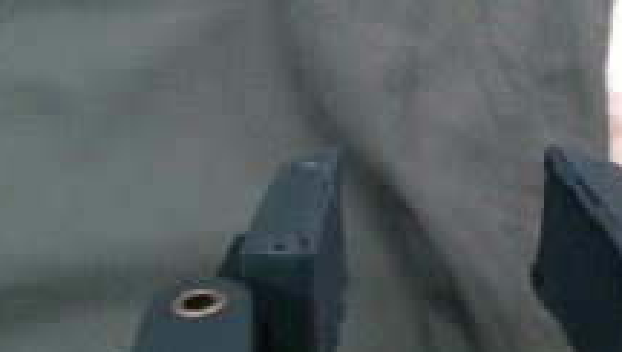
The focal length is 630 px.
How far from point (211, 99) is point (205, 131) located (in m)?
0.01

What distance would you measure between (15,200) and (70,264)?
3.2 centimetres

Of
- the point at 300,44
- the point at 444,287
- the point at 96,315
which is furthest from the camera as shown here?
the point at 300,44

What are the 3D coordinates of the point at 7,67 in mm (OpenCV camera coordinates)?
(-89, -32, 199)

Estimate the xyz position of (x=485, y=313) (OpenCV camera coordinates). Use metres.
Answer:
(0.035, 0.027, 0.123)

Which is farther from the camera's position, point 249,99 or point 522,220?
point 249,99

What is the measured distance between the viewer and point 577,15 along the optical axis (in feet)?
0.56

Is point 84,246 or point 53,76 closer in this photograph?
point 84,246

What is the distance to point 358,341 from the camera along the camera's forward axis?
0.13 m

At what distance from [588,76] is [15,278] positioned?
0.15 meters

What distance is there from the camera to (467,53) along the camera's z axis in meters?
0.18

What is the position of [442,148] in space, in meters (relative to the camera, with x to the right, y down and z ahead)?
(0.035, -0.007, 0.161)

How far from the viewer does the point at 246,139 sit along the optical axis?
6.94 inches

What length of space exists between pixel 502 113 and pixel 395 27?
0.04 m

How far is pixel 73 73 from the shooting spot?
7.52 inches

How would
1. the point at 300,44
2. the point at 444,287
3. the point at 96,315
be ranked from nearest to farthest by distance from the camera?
1. the point at 444,287
2. the point at 96,315
3. the point at 300,44

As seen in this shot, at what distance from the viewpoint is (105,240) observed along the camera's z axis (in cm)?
16.1

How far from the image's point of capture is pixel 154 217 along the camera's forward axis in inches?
6.54

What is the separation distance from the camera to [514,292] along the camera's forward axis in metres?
0.12

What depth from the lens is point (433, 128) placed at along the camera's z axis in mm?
164

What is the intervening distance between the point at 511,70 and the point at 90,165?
0.12m

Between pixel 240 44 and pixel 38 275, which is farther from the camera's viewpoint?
pixel 240 44
